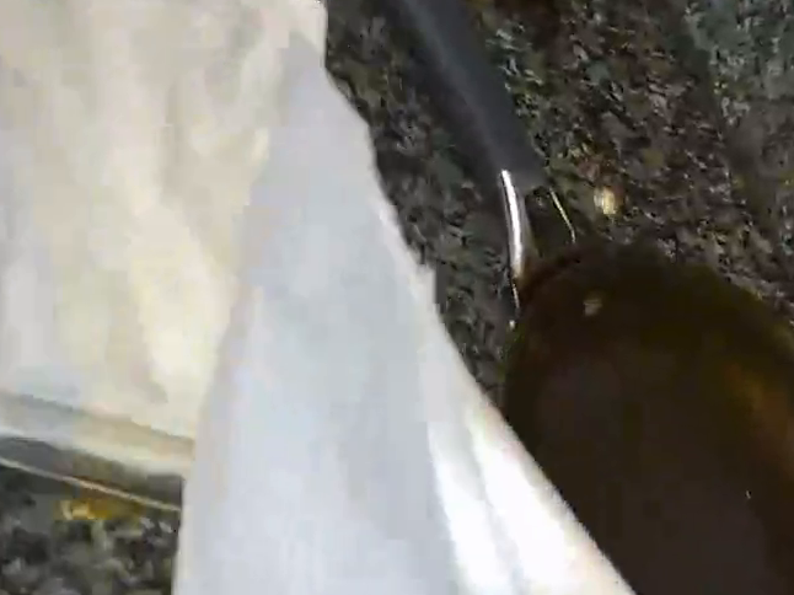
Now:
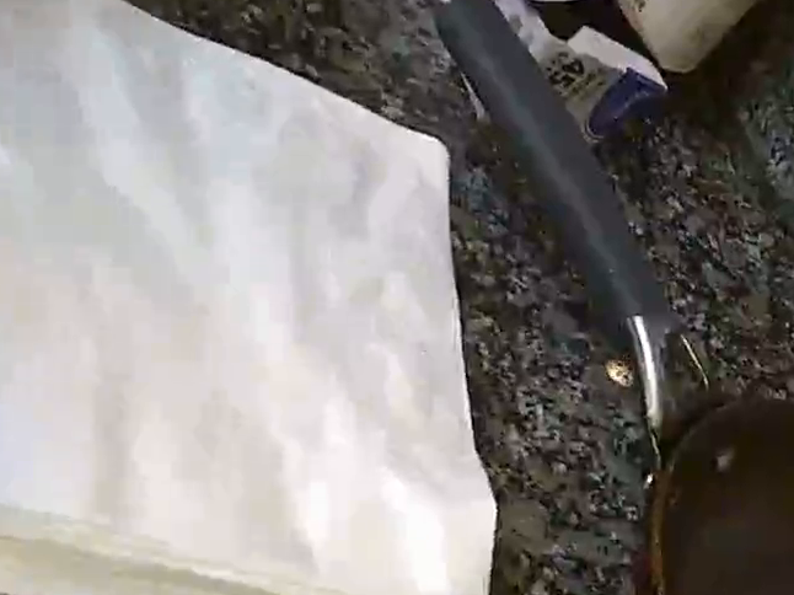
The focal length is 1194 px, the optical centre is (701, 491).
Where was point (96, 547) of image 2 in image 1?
out of view
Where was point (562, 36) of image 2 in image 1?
out of view
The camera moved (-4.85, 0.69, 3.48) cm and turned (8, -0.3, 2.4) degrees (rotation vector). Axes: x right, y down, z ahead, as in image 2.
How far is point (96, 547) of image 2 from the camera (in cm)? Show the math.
Same point in image 1: out of view, so can't triangulate
Depth by eye ~ 23.2 cm
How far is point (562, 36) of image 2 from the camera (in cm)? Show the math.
Same point in image 1: out of view, so can't triangulate
Depth by eye ~ 44.8 cm
